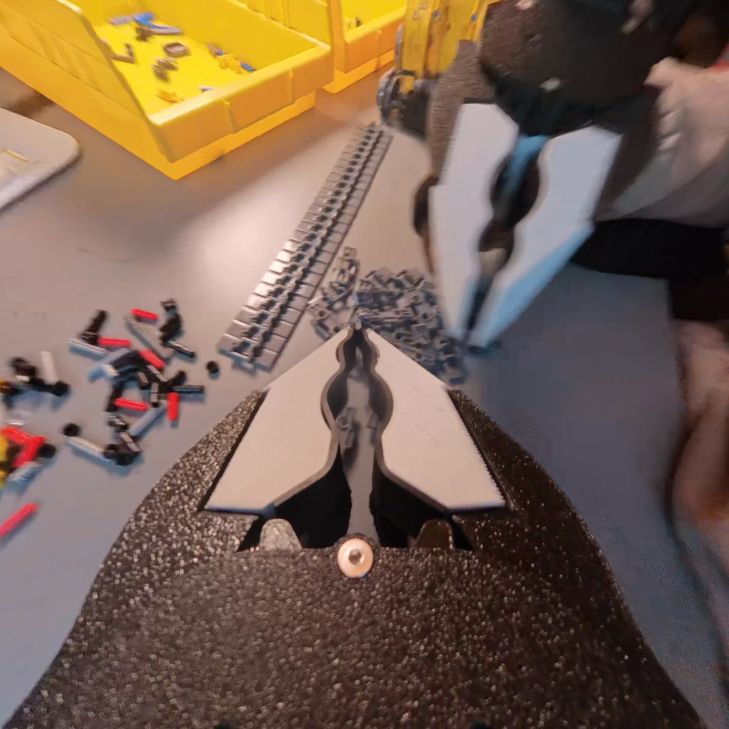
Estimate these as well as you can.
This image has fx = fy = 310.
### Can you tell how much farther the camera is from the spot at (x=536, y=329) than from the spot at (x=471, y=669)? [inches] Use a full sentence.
How much farther the spot at (x=536, y=329) is than the spot at (x=471, y=669) from the camera: 7.6 inches.

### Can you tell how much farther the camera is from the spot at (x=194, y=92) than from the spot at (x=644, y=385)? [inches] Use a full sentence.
How much farther the spot at (x=194, y=92) is than the spot at (x=644, y=385) from the camera: 3.8 inches.

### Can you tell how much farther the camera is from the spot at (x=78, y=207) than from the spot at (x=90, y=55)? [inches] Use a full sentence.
How much farther the spot at (x=78, y=207) is than the spot at (x=90, y=55) from the camera: 1.9 inches.

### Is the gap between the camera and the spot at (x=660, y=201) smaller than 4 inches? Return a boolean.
false

